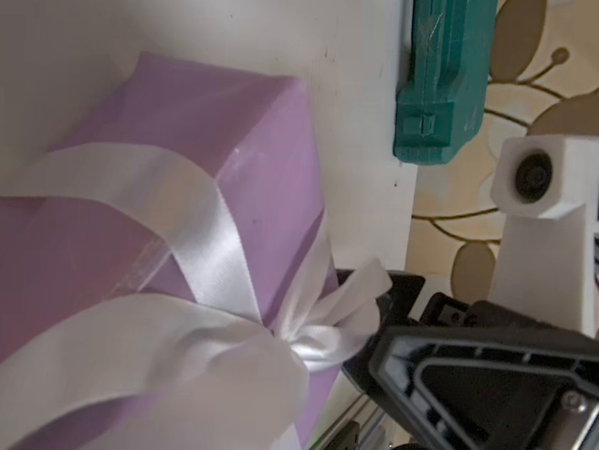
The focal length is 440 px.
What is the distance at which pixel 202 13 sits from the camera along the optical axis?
208mm

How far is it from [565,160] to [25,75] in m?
0.216

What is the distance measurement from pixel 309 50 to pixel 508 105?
0.399 metres

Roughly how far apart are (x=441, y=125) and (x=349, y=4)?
160 mm

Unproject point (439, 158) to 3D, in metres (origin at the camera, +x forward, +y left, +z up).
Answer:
(0.467, -0.131, 0.056)

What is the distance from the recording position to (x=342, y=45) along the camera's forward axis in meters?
0.346

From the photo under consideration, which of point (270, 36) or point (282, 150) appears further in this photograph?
point (270, 36)

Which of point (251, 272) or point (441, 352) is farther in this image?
point (441, 352)

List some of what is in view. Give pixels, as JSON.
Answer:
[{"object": "white ribbon", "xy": [153, 330]}]

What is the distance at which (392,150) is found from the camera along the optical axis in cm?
48.5

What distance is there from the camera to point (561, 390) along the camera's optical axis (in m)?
0.173

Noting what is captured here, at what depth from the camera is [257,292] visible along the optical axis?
0.136 m

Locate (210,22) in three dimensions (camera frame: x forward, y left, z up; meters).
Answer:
(0.213, 0.043, 0.086)

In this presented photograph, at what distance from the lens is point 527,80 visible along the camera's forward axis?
1.986ft

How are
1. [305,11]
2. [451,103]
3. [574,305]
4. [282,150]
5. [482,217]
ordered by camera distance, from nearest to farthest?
1. [282,150]
2. [574,305]
3. [305,11]
4. [451,103]
5. [482,217]

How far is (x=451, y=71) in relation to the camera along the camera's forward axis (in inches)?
18.50

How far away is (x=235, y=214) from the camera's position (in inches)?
4.97

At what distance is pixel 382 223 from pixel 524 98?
258 mm
